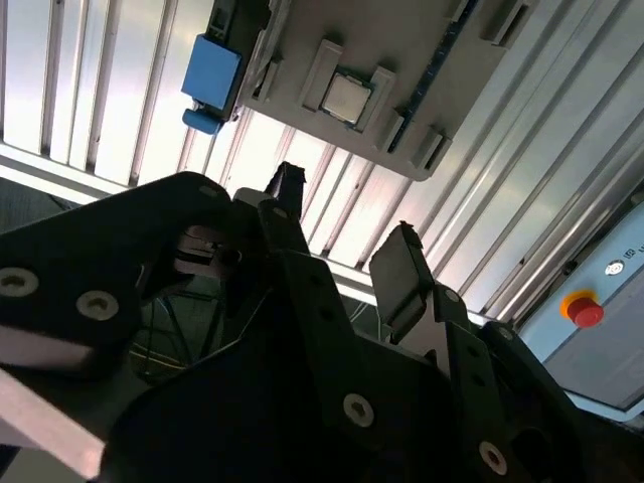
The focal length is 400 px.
the spot at 614,87 depth estimate (cm): 34
distant one of the spot at 96,15, the spot at 268,253: spot at 96,15
the spot at 467,238 z-depth (cm): 41
the spot at 54,379 distance to camera (cm): 6
sensor-to-spot at 479,461 distance (cm): 7
